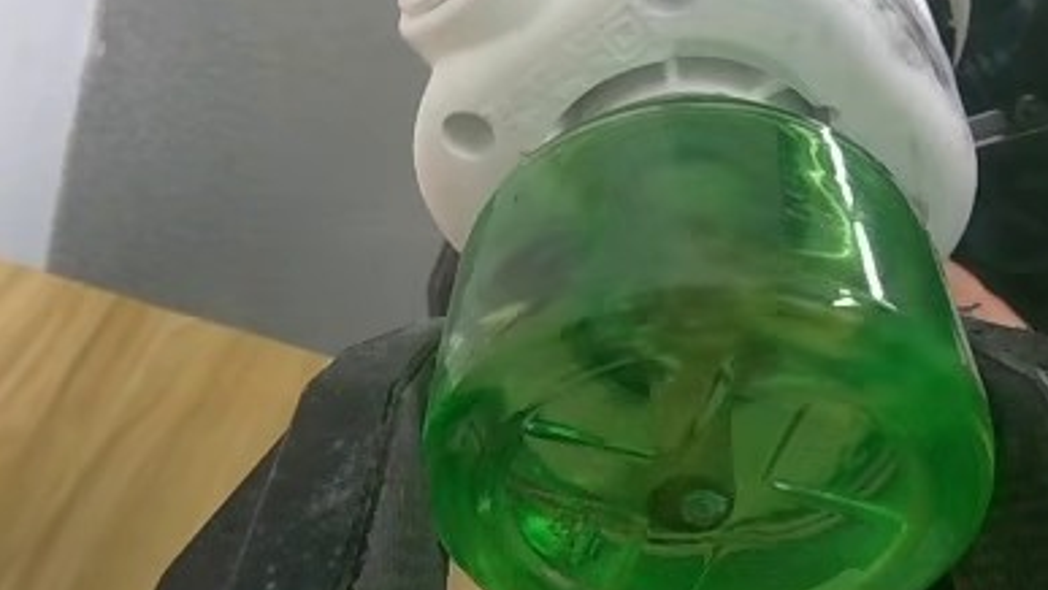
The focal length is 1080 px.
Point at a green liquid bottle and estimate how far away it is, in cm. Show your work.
Pixel: (708, 423)
Edges: (437, 377), (976, 377)
Size in the image = 976 - 437 = 539 px
Physical size ≈ 3.8 cm
Distance from the camera = focal length * physical size / size in the image = 1080 * 3.8 / 539 = 7.6 cm
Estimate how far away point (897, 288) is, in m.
0.07
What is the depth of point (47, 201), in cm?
67.2
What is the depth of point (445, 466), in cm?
7.9
